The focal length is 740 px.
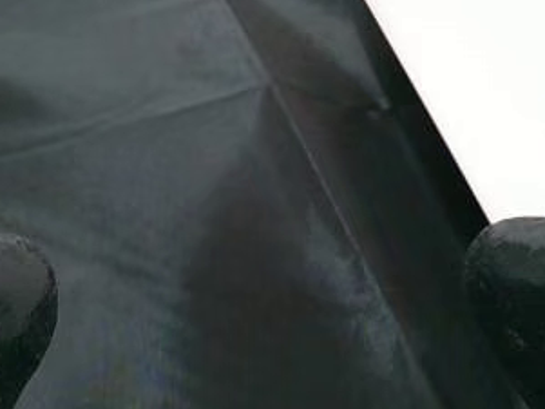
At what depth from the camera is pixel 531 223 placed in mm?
96

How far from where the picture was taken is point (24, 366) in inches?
3.46

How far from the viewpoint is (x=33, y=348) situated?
90 millimetres

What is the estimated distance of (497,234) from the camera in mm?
98

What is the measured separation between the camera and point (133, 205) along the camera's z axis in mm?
258
